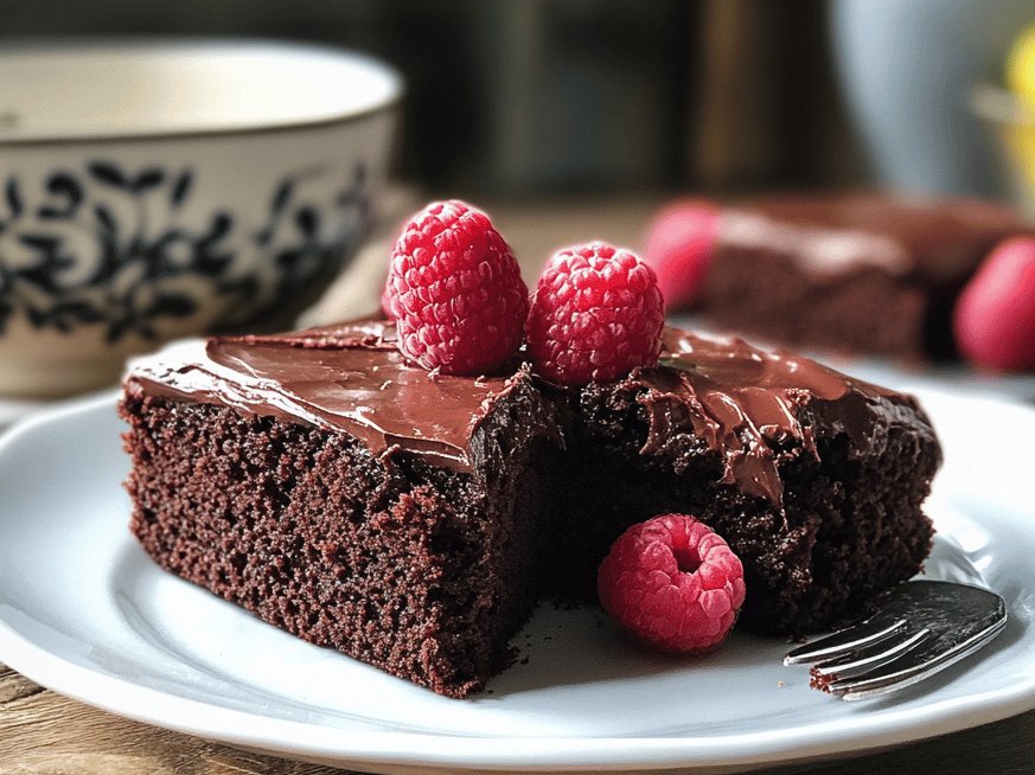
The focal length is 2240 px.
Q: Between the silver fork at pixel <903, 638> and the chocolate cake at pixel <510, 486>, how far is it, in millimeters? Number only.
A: 64
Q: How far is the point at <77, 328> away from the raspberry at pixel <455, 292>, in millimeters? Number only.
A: 114
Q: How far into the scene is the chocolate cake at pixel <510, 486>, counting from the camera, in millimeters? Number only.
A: 343
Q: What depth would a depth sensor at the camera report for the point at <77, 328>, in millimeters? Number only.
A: 427
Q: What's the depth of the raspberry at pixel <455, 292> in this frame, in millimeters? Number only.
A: 344
